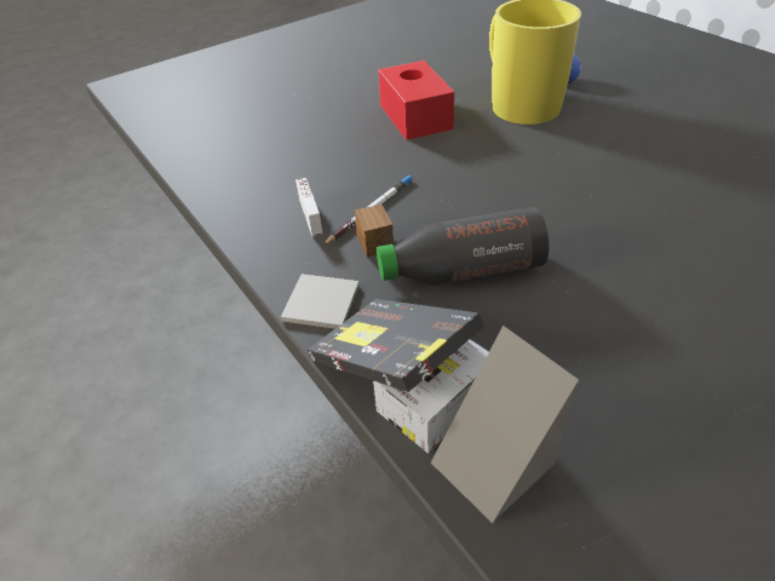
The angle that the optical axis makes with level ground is 44 degrees.
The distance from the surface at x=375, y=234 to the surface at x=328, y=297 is 8 cm.
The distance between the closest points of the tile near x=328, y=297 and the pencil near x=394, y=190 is 5 cm.
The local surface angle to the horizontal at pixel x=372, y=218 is 0 degrees.
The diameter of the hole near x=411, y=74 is 3 cm.
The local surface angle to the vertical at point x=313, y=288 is 90 degrees.
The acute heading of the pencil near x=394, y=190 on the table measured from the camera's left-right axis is 51 degrees.
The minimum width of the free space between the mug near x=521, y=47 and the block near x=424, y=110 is 6 cm.
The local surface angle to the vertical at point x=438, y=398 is 89 degrees.
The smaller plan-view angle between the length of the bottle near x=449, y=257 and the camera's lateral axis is 12 degrees.
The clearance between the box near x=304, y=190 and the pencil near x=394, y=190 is 1 cm.
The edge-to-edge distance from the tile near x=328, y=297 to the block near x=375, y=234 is 4 cm.
